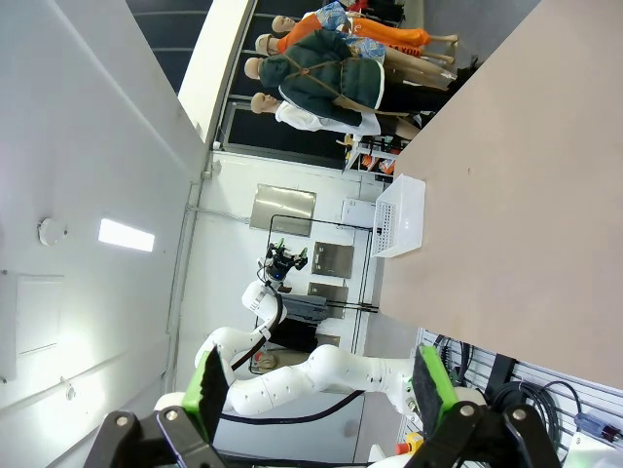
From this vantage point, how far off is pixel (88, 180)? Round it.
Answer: around 187 centimetres
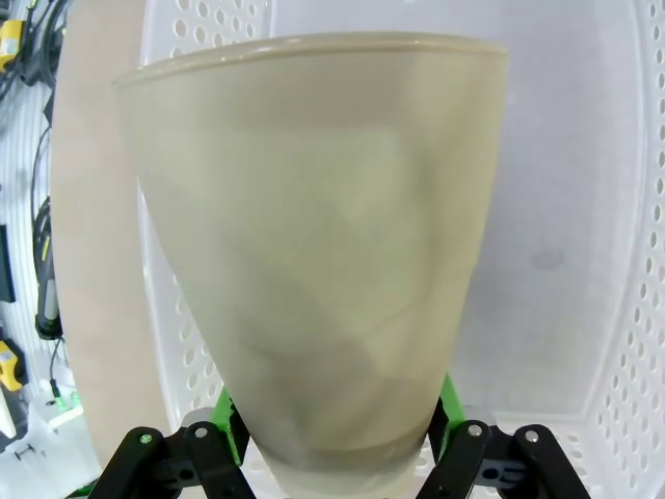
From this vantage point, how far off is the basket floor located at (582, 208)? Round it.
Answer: around 15 centimetres
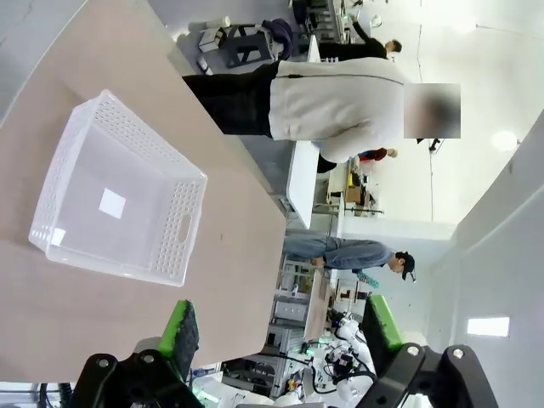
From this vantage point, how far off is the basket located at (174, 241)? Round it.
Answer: around 53 centimetres
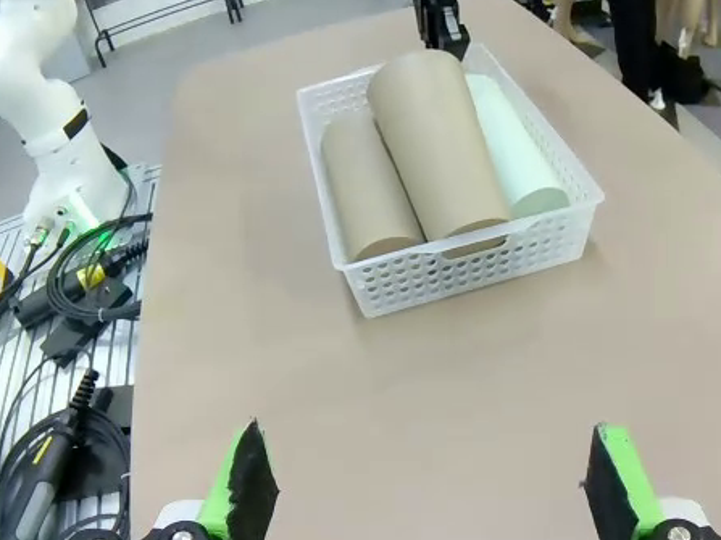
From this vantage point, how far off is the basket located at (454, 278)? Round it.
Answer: around 45 centimetres
